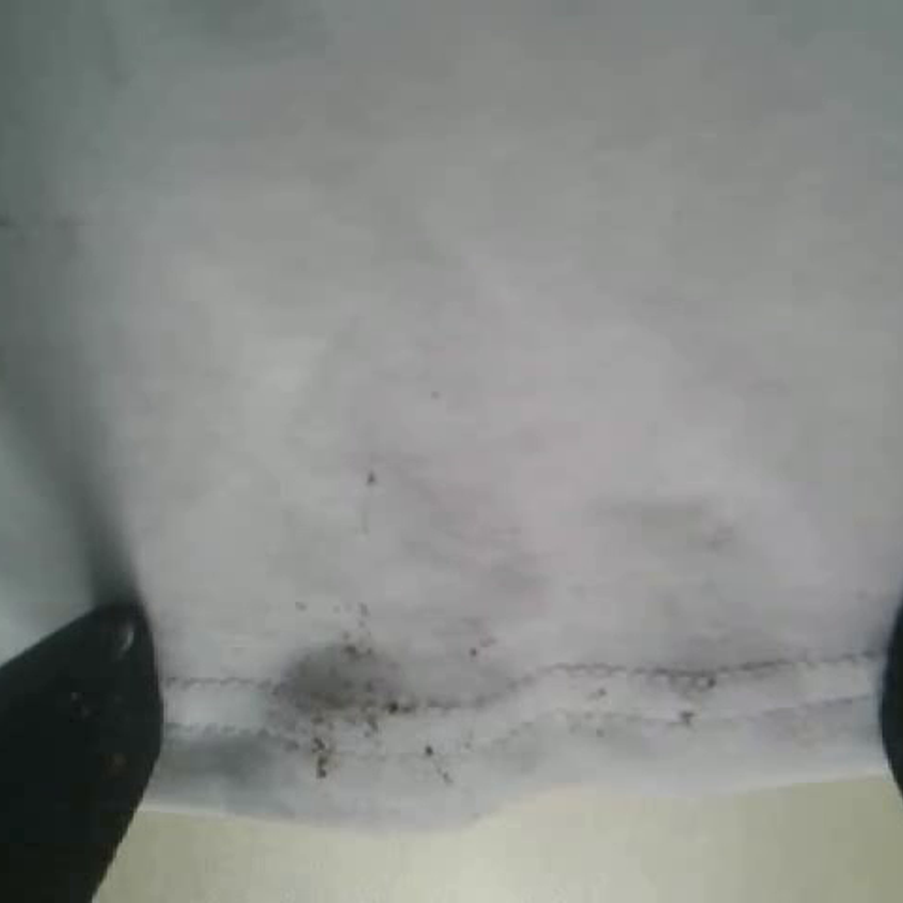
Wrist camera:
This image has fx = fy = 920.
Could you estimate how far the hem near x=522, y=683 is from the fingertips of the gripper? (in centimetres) 0.2 centimetres.
